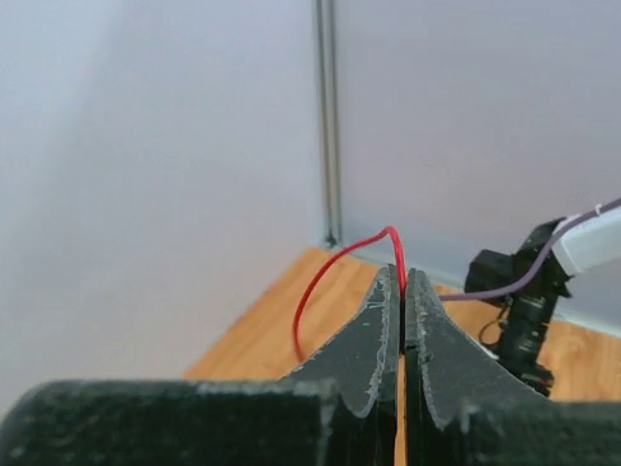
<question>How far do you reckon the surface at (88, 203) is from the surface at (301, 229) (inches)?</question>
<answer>About 19 in.</answer>
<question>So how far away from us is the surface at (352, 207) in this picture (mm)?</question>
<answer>About 1130 mm.</answer>
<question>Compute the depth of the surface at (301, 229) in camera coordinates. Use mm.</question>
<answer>About 1084 mm.</answer>
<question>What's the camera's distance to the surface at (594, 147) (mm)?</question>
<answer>About 803 mm.</answer>
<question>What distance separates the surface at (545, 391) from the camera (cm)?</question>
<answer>About 66 cm.</answer>
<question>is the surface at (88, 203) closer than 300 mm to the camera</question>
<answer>No.</answer>
